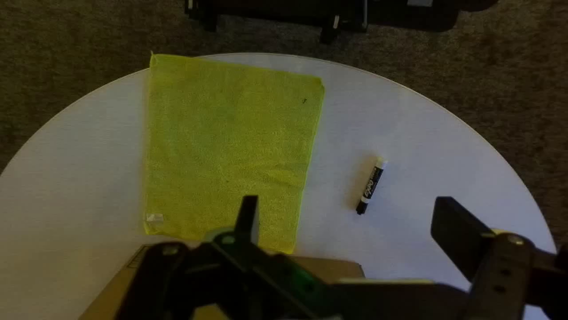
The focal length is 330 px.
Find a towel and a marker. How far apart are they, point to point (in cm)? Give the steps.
Towel: at (230, 146), depth ~ 63.3 cm
Marker: at (371, 186), depth ~ 64.1 cm
Gap across the image ~ 28.6 cm
Depth gap = 64.1 - 63.3 = 0.8 cm
Total distance = sqrt(gap across the image**2 + depth gap**2) = sqrt(28.6**2 + 0.8**2) = 28.6 cm
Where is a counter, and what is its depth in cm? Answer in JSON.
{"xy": [71, 151], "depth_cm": 64.9}
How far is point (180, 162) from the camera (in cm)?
64.7
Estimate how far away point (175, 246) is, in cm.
10.8
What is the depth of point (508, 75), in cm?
121.8
